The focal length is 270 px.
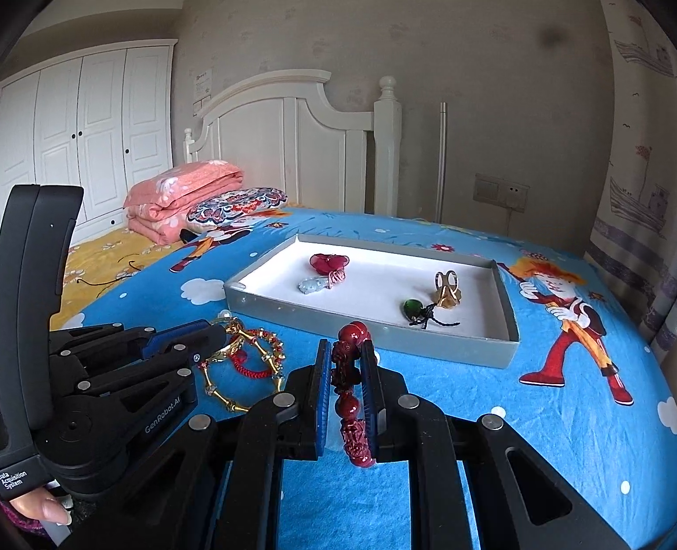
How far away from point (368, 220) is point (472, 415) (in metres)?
0.47

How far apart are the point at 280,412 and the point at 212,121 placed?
1.74m

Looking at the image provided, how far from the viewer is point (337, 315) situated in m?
0.23

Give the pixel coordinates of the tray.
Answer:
[378, 339]

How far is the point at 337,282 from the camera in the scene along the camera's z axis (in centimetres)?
32.6

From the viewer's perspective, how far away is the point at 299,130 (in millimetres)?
1008

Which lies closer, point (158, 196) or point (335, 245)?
point (335, 245)

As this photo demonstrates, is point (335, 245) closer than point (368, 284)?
No

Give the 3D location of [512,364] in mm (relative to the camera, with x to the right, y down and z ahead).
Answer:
(159, 81, 203)

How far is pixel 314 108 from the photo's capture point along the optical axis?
92.6cm

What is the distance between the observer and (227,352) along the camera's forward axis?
22.1cm

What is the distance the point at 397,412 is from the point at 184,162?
6.943ft

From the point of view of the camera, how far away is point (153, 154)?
170.8 centimetres

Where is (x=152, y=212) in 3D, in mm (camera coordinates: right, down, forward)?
(-824, -283, 978)

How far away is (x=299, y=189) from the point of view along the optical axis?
1128 mm

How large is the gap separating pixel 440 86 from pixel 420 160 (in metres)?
0.28

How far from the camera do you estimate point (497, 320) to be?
25.3cm

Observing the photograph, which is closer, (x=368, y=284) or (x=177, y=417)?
(x=177, y=417)
